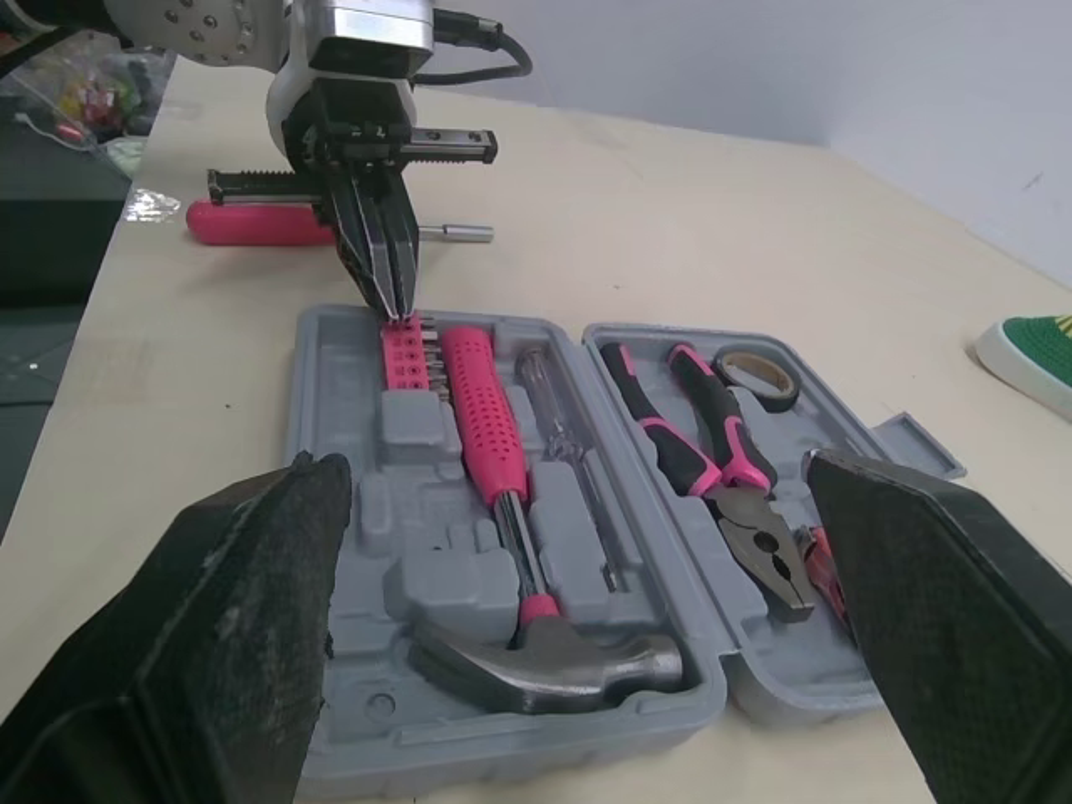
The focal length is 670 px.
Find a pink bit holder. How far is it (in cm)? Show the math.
Pixel: (402, 357)
Opposite edges: (383, 357), (424, 351)
Apparent size = √((424 − 383)² + (357 − 351)²) = 41 px
Physical size ≈ 1.7 cm
Distance from the camera = focal length × physical size ÷ apparent size = 670 × 1.7 ÷ 41 = 27.8 cm
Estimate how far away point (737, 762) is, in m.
0.186
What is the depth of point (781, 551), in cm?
22.3
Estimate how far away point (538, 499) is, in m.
0.221
